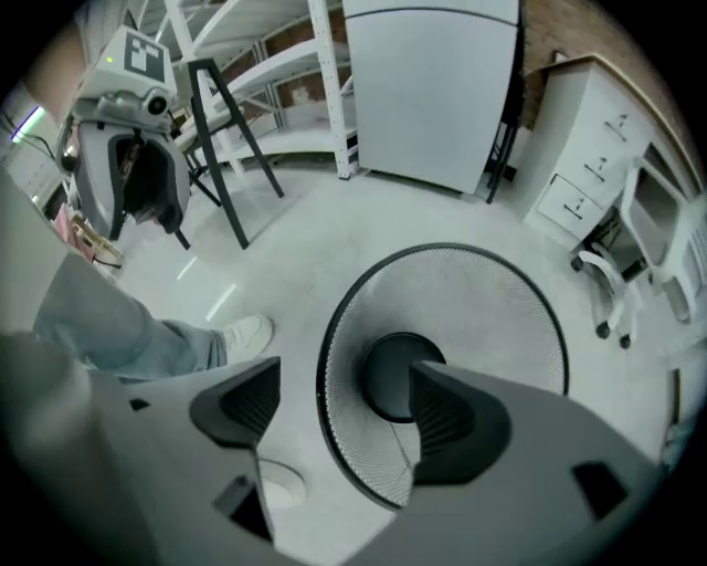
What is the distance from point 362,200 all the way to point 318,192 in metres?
0.221

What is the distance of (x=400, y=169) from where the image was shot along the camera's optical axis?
612 mm

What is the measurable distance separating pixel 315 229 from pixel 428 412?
59.8cm

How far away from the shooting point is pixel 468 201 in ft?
1.948

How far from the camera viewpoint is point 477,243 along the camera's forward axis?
47.7cm

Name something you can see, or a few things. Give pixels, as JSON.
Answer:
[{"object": "office chair", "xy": [660, 271]}, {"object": "white cabinet", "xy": [430, 90]}, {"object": "black mesh wastebasket", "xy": [487, 315]}]

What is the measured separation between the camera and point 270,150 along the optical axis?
745 millimetres

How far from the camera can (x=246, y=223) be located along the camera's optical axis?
0.659 meters

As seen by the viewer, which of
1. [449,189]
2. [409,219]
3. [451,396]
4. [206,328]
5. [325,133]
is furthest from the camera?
[325,133]

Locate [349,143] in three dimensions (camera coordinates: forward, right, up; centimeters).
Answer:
(68.4, 0.6, 68.4)

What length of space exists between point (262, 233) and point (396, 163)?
62.0 centimetres

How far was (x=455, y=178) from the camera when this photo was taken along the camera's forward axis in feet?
1.707

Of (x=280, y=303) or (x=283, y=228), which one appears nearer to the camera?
(x=280, y=303)

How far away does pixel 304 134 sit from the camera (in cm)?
77.8

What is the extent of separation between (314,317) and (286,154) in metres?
1.372

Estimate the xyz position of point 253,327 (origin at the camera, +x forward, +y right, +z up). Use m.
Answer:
(0.360, -0.226, -0.109)

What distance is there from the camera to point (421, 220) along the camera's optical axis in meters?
0.553

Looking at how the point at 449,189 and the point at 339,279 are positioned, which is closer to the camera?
the point at 339,279
